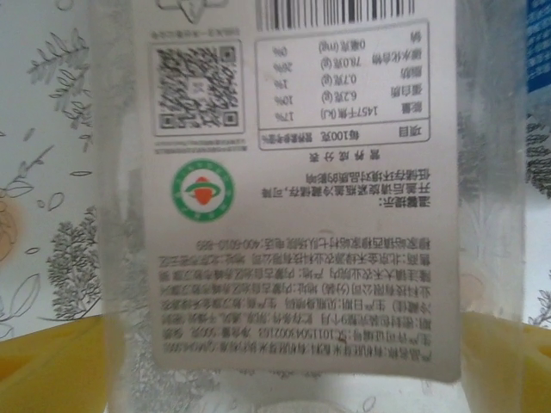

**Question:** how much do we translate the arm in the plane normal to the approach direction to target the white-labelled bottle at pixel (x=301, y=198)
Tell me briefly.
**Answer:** About 6 mm right and 24 mm up.

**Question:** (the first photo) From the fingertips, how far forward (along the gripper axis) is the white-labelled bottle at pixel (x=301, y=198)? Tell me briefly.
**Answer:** About 36 mm, forward only.

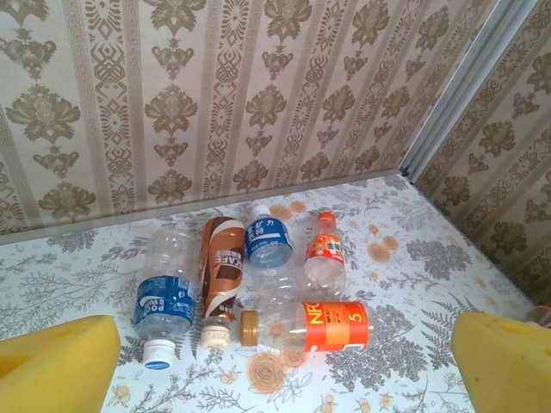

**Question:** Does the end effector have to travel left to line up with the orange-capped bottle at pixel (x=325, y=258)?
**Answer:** nope

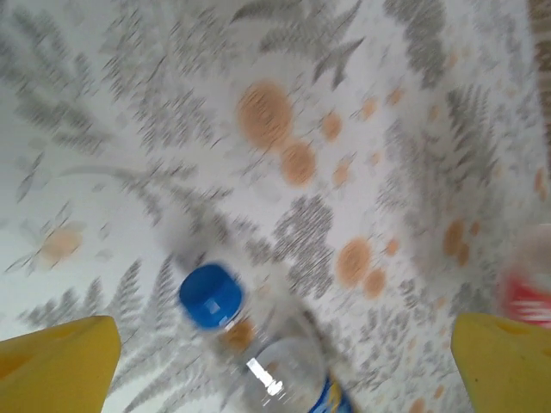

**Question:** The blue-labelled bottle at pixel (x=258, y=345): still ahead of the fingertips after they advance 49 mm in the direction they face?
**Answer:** yep

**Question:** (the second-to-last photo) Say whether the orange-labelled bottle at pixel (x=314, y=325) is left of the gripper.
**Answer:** nope

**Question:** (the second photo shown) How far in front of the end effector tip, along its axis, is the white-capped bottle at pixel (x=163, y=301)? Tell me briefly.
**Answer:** 204 mm along the approach axis.

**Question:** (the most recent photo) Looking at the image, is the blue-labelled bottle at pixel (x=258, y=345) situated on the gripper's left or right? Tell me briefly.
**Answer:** My answer: left.

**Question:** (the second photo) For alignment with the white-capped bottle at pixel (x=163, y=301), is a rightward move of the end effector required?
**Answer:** nope

